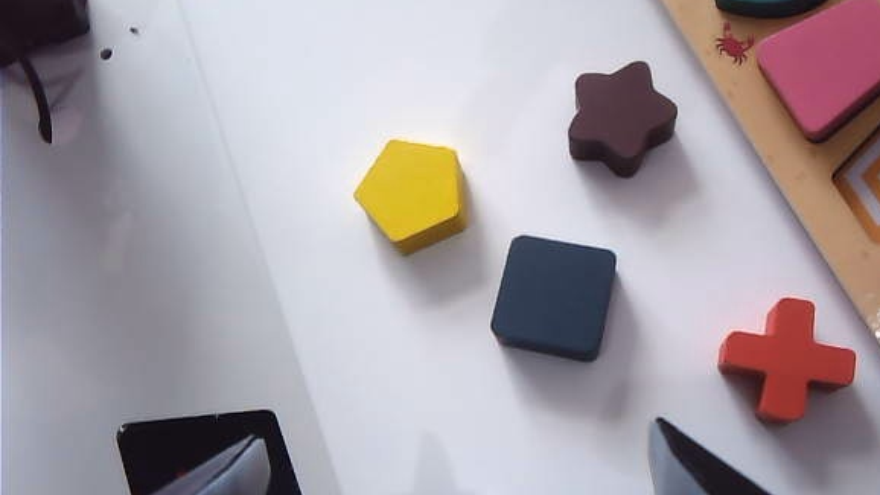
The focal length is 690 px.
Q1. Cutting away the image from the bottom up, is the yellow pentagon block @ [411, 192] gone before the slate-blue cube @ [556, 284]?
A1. no

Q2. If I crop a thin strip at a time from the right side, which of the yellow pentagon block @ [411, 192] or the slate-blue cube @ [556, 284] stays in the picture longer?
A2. the yellow pentagon block

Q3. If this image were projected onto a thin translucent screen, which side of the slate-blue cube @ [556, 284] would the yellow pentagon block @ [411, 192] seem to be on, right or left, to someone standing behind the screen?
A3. right

